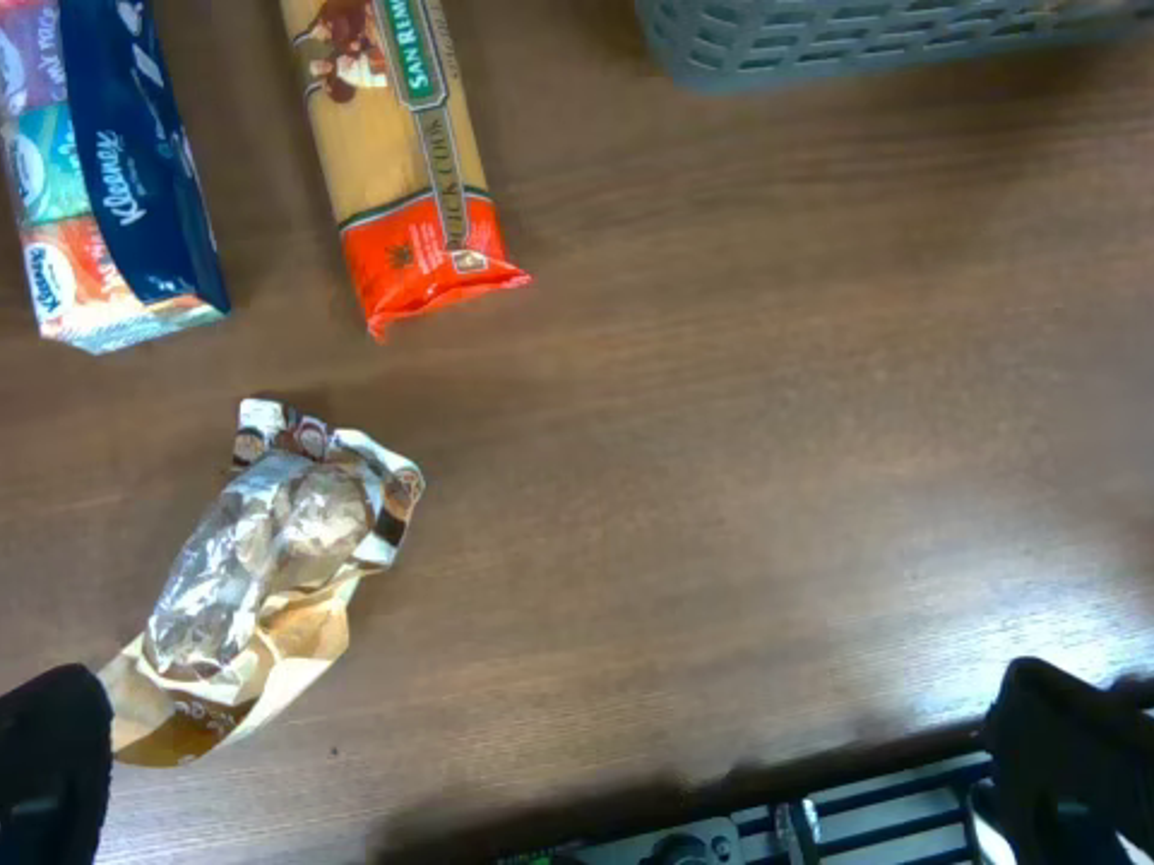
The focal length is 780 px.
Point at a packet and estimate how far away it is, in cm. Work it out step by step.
Position in the image: (123, 275)
Edges: (11, 182), (186, 140)
Size in the image = sqrt((186 - 11)^2 + (182 - 140)^2) = 180 px
Real size: about 8.2 cm
Depth = focal length * real size / size in the image = 780 * 8.2 / 180 = 35.5 cm
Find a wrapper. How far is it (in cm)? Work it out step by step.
Position in the image: (299, 529)
Edges: (168, 766), (345, 430)
Size in the image = sqrt((345 - 168)^2 + (766 - 430)^2) = 380 px
Real size: about 18.1 cm
Depth = focal length * real size / size in the image = 780 * 18.1 / 380 = 37.2 cm
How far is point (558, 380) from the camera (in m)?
0.43
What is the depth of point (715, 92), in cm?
45.2
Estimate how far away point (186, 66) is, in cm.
42.8
